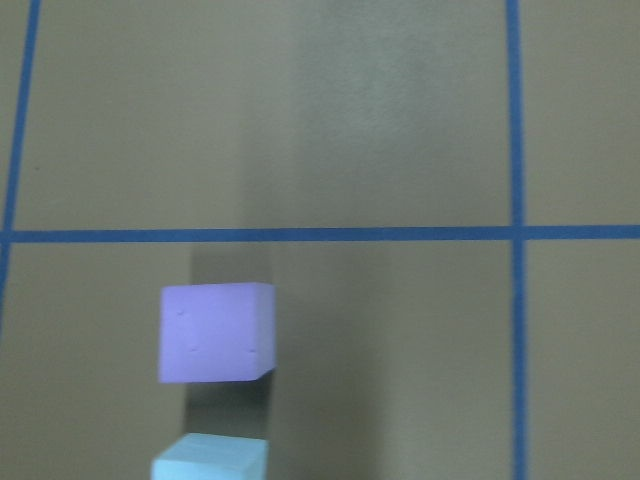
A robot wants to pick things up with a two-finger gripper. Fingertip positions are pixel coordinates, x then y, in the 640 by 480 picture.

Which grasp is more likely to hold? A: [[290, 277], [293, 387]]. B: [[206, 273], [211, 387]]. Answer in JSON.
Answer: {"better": "B", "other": "misses"}

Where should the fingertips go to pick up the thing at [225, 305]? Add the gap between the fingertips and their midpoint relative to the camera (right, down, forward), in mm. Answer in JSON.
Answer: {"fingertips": [[212, 387], [227, 272]], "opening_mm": 82, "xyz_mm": [-72, 66, 334]}

